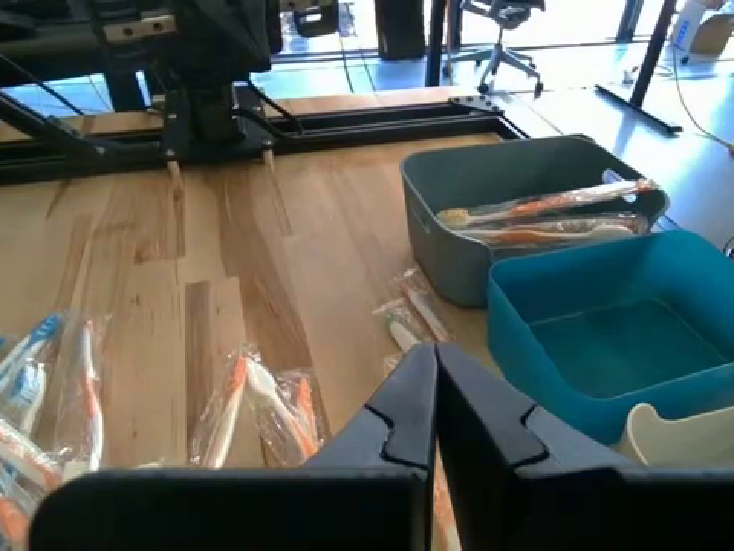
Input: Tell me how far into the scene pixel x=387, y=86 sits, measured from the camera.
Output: 3000 millimetres.
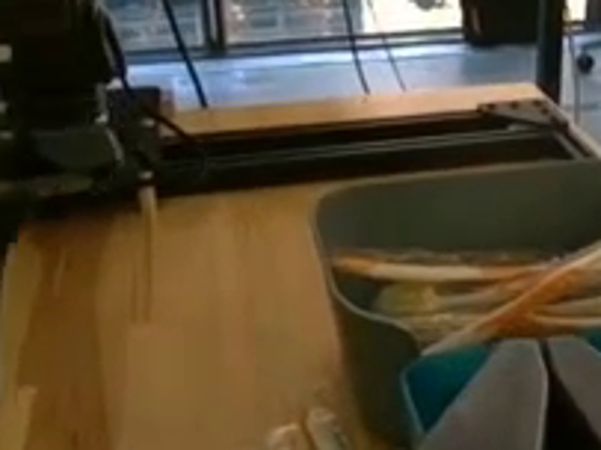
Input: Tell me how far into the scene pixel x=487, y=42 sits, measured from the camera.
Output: 3500 millimetres.
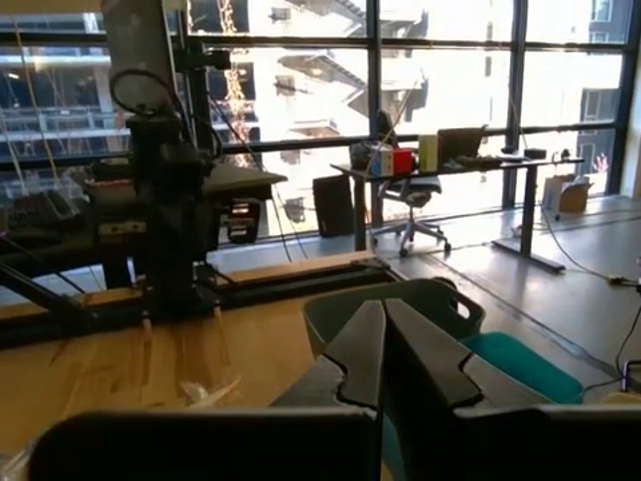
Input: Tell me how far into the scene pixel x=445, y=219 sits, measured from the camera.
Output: 4042 millimetres.
